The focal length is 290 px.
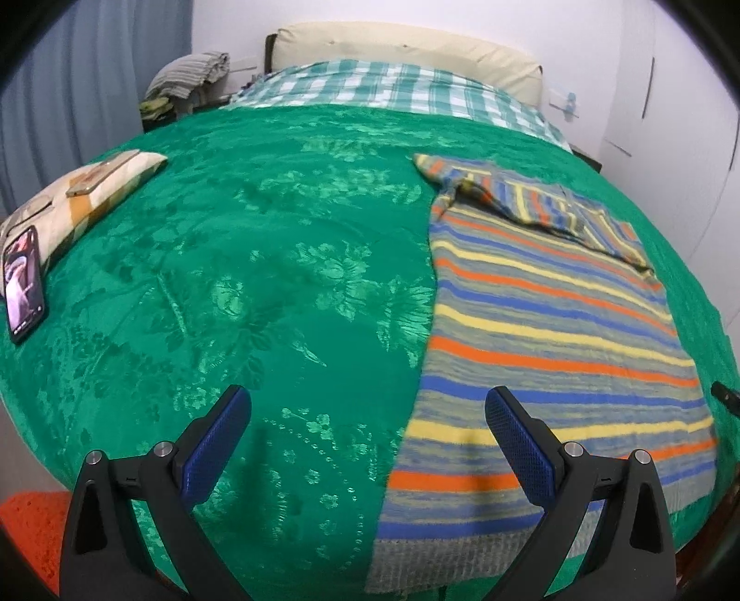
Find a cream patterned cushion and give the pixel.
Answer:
[80,210]

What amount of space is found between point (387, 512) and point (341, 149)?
1.534 feet

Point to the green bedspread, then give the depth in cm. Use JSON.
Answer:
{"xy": [278, 278], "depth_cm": 21.4}

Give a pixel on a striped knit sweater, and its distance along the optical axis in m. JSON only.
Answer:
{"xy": [546, 324], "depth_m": 0.190}

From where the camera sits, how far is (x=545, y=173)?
18.12 inches

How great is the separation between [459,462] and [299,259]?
18.8 centimetres

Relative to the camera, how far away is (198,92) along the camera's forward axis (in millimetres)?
1320

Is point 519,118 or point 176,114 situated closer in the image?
point 519,118

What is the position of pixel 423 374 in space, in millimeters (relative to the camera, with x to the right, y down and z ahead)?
(35, 39, 159)

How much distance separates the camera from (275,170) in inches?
13.61

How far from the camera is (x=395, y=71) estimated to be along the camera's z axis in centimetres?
105.6

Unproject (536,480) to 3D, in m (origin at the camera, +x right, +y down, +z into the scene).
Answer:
(0.051, 0.052, 0.061)

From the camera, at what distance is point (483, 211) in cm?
30.6

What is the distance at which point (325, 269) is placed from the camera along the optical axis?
0.223m

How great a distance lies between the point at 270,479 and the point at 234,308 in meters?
0.121

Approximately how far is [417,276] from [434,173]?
8.28 inches

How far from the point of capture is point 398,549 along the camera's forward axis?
95mm

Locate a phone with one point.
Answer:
(23, 282)

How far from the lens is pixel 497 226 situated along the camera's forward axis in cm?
28.5

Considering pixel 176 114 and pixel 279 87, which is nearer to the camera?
pixel 279 87

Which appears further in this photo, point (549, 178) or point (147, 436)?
point (549, 178)

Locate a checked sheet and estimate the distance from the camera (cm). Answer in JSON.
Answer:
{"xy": [393, 90], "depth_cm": 99.7}
